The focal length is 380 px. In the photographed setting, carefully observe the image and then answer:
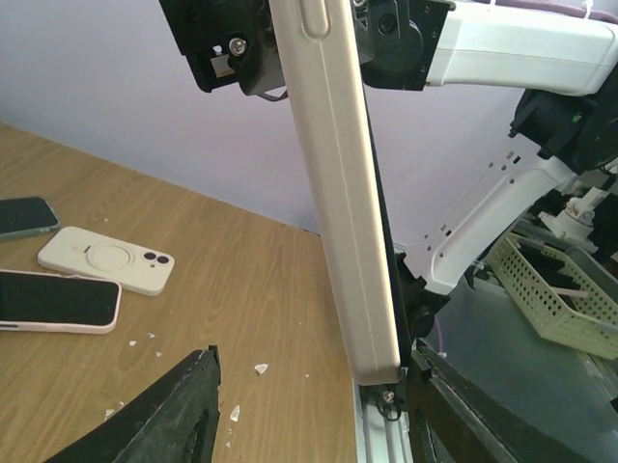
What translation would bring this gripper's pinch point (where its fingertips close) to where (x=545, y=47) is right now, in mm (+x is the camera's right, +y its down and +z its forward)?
(185, -182, 198)

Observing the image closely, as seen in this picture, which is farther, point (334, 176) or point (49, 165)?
point (49, 165)

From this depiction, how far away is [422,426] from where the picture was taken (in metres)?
0.084

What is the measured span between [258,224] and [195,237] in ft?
0.438

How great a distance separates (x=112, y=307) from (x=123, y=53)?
45.1cm

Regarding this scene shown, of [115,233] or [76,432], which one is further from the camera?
[115,233]

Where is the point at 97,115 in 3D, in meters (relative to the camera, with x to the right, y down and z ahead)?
(-0.390, -0.223, 0.696)

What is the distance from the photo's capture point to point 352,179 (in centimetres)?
6.6

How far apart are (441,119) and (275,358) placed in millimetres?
501

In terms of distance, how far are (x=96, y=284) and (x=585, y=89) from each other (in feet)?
1.776

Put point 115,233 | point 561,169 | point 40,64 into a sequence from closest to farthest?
point 561,169 < point 115,233 < point 40,64

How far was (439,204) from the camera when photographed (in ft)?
2.550

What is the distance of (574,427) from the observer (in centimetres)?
58.5

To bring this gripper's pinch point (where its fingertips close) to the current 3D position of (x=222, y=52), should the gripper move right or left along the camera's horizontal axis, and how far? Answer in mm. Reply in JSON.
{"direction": "left", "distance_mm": 39}

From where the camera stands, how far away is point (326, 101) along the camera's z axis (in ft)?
0.201

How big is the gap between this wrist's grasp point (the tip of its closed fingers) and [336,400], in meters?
0.404

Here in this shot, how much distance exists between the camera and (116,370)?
0.388m

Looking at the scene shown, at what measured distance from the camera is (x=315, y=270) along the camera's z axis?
653 millimetres

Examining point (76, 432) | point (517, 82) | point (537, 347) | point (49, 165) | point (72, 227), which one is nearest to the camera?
point (517, 82)

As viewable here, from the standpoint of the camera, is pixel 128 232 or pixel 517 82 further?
pixel 128 232

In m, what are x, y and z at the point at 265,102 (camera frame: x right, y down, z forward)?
(-0.076, -0.237, 0.674)

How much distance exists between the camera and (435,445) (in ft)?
0.258

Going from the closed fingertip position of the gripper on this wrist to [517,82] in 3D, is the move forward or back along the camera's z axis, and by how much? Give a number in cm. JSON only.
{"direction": "forward", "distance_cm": 21.1}

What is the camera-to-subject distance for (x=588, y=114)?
13.52 inches

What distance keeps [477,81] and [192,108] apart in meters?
0.529

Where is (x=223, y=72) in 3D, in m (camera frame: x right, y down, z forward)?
(-0.039, -0.075, 0.174)

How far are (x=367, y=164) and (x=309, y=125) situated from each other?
12 millimetres
